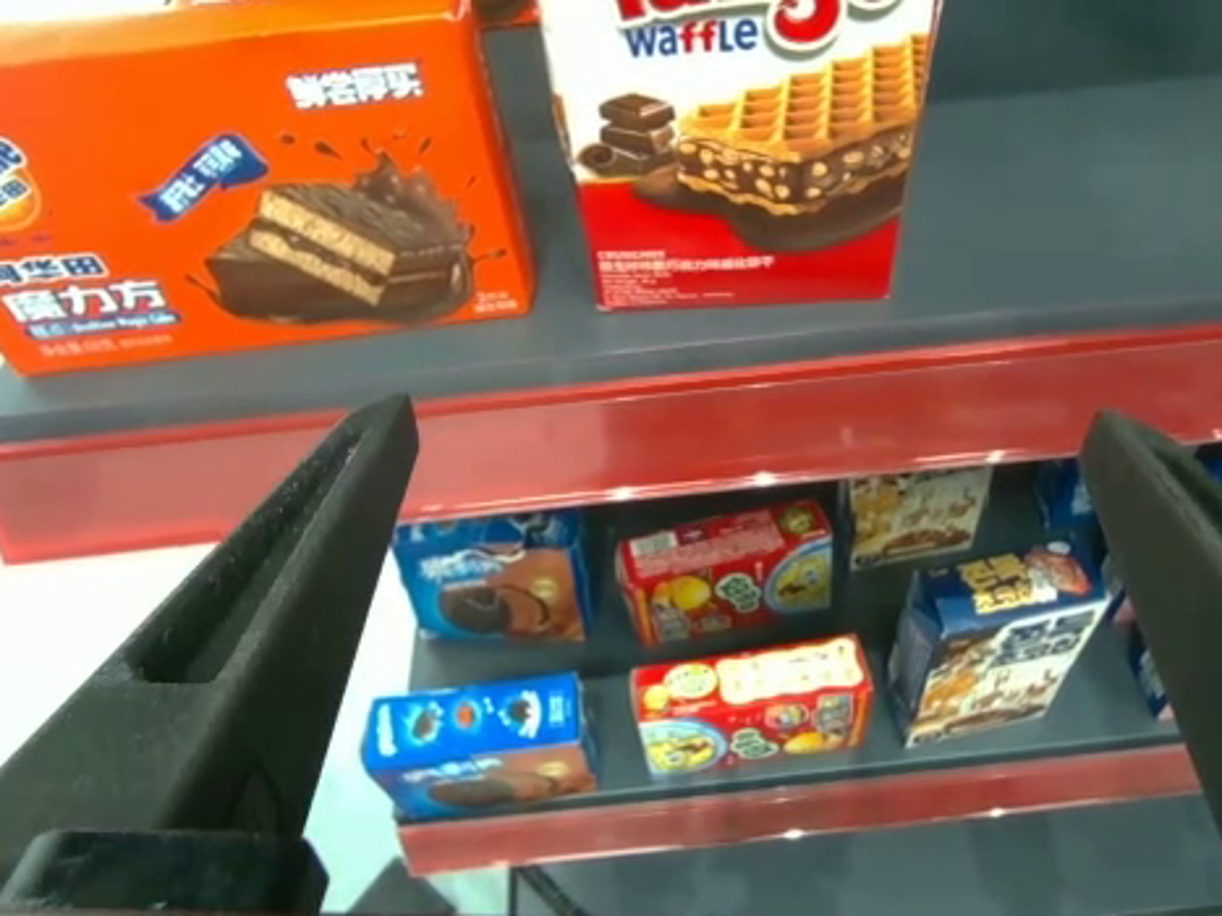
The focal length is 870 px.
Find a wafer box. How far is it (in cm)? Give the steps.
Location: (744, 132)
Edges: (569, 155), (911, 155)
Span in pixels = 911 − 569 = 342 px
True span ≈ 8.7 cm
Depth = focal length × true span / span in pixels = 870 × 8.7 / 342 = 22.1 cm
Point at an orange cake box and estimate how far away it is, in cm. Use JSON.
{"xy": [210, 213], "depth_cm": 22.3}
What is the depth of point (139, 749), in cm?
7.2
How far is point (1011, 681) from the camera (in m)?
0.509
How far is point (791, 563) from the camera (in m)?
0.551
